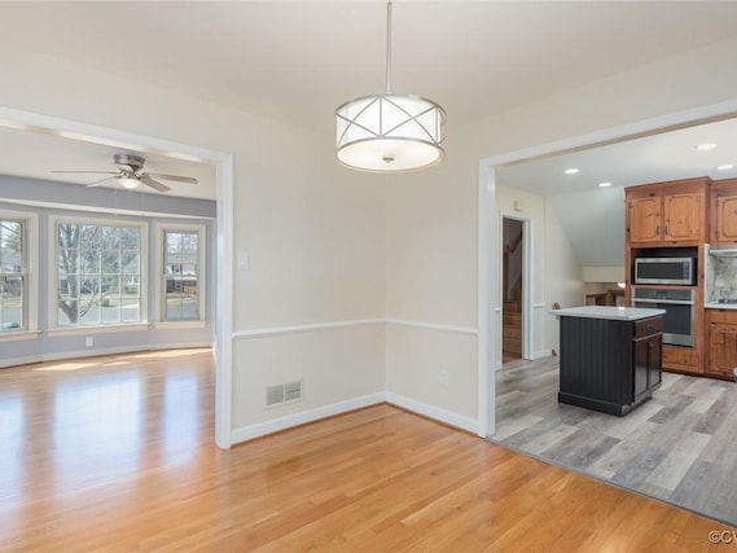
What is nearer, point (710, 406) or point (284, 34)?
point (284, 34)

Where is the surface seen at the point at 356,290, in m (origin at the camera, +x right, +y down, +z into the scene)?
(-0.11, 0.13, 3.92)

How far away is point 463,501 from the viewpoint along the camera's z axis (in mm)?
2339

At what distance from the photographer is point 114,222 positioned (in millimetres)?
6613

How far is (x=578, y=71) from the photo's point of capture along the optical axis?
250 centimetres

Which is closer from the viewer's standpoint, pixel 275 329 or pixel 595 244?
pixel 275 329

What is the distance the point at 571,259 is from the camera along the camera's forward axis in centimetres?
696

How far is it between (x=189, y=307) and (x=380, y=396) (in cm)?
458

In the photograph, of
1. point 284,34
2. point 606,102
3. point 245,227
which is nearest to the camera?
point 284,34

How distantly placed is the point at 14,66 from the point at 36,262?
4673mm

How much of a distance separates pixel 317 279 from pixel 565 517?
2.43 meters

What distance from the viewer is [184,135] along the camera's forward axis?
9.53 ft

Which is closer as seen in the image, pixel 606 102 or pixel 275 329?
pixel 606 102

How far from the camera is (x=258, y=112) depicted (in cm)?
318

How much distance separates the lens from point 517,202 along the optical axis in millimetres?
5843

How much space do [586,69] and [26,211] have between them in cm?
689

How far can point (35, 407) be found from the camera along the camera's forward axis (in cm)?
402

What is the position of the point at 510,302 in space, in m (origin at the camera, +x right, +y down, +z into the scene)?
(2.28, 0.41, 6.61)

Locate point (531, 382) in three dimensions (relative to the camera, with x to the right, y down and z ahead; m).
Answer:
(1.92, 1.25, 4.87)

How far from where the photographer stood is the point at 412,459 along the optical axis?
288 cm

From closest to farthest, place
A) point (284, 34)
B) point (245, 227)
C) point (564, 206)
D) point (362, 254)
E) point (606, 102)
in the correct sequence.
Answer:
point (284, 34) → point (606, 102) → point (245, 227) → point (362, 254) → point (564, 206)

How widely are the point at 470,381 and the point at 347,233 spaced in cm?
169

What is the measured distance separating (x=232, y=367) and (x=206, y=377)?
2402 millimetres
